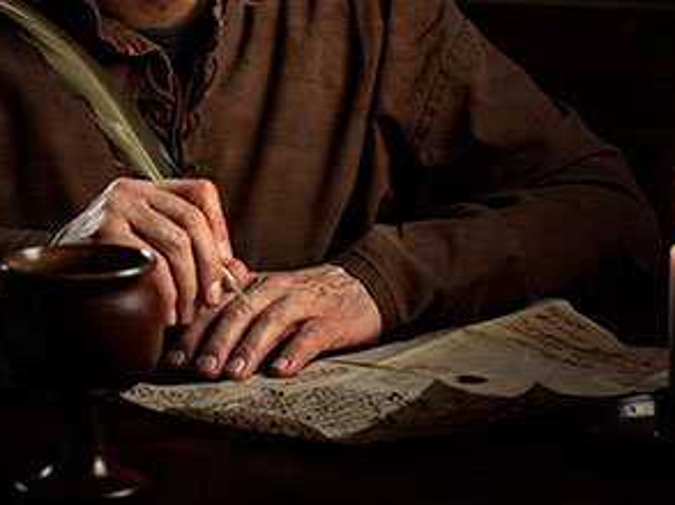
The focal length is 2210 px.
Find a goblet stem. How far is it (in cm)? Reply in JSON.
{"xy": [81, 457], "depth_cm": 133.4}
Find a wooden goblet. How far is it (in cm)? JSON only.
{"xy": [79, 351], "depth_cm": 129.3}
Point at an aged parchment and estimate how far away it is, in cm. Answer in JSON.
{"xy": [431, 379], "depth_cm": 158.0}
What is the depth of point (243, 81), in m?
2.10
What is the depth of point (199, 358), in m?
1.62
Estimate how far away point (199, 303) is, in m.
1.68
